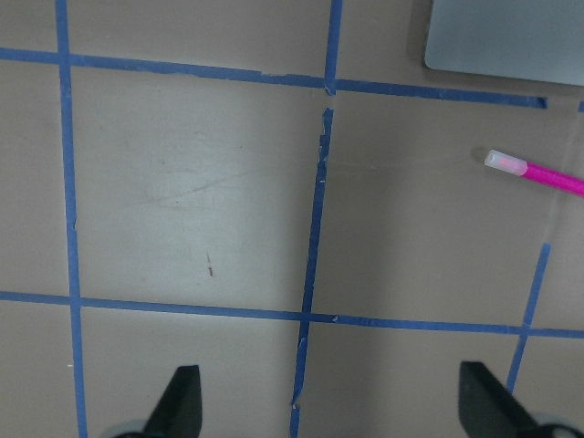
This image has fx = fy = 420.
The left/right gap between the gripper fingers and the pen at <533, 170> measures 22 cm to the right.
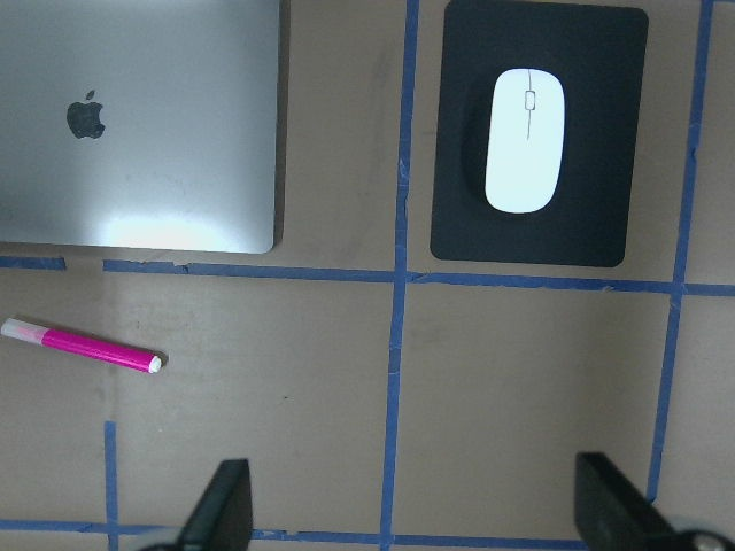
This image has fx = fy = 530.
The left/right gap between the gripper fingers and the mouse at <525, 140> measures 11 cm to the right.
